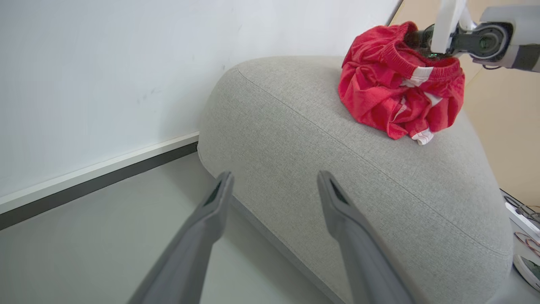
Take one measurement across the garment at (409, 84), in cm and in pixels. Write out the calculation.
True span ≈ 19.6 cm
Edges: (347, 53), (459, 109)
Span in pixels = √((459 - 347)² + (109 - 53)²) = 125 px
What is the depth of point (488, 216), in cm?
25.8
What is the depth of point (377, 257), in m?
0.06
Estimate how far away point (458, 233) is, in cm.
24.4
